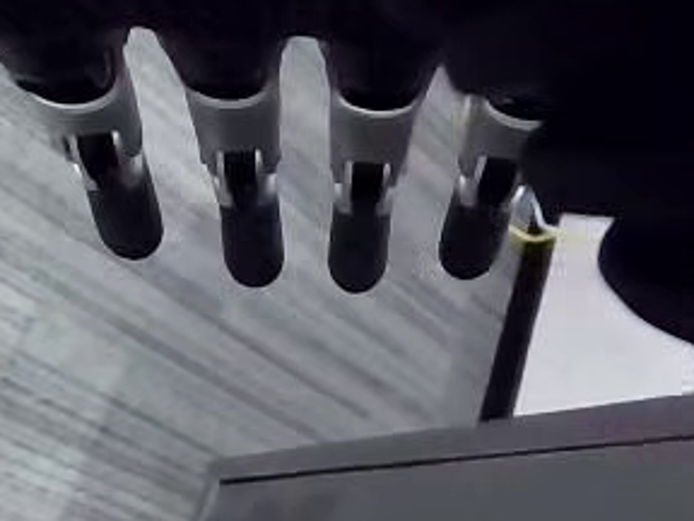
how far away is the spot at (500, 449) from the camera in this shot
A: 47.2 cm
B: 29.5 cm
B
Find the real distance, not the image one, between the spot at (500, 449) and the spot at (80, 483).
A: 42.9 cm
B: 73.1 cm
A
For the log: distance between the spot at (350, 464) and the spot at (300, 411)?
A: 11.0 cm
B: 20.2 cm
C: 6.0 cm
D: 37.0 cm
D
